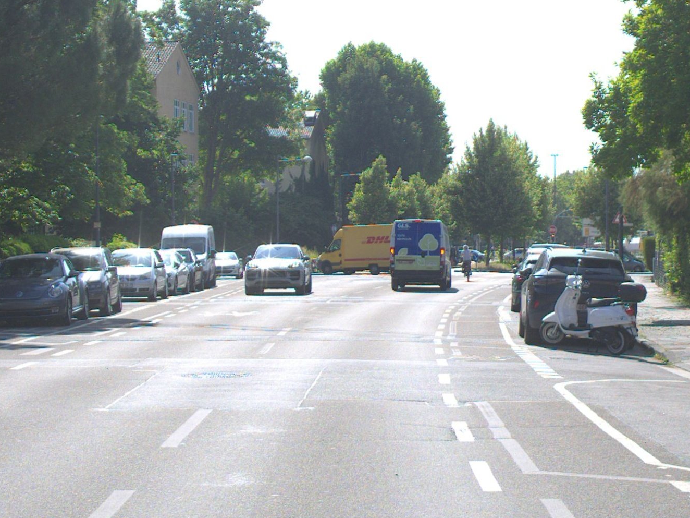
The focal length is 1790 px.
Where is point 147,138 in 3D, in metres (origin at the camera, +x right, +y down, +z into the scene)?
(-8.58, -5.19, 77.60)

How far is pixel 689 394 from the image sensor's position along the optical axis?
65.4 feet

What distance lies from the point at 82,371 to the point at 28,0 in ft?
63.4

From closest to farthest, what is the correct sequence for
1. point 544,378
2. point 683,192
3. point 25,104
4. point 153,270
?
1. point 544,378
2. point 25,104
3. point 683,192
4. point 153,270

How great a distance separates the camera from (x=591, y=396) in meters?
18.7

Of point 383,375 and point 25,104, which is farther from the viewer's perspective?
point 25,104

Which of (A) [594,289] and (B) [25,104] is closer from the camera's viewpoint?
(A) [594,289]

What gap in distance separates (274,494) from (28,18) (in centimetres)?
3038

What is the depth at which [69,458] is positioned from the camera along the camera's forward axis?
1242 centimetres

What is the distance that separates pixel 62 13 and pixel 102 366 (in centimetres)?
1914

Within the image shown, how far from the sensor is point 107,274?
4168 cm

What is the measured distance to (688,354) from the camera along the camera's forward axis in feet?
89.2

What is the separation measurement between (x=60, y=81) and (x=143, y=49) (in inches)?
106

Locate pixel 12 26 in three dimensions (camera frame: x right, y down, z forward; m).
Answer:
(-6.94, -4.81, 37.45)

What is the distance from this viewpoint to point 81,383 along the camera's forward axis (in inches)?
763

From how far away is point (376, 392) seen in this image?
60.3 feet

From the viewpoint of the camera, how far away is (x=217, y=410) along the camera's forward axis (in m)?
16.1

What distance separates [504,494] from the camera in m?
10.9

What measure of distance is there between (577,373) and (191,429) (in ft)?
27.9

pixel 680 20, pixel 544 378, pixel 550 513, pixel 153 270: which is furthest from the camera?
pixel 153 270

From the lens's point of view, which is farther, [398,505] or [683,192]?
[683,192]

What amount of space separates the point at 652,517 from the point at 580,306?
18.2 meters

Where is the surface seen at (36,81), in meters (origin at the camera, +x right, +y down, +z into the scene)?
(-6.76, -3.88, 39.34)
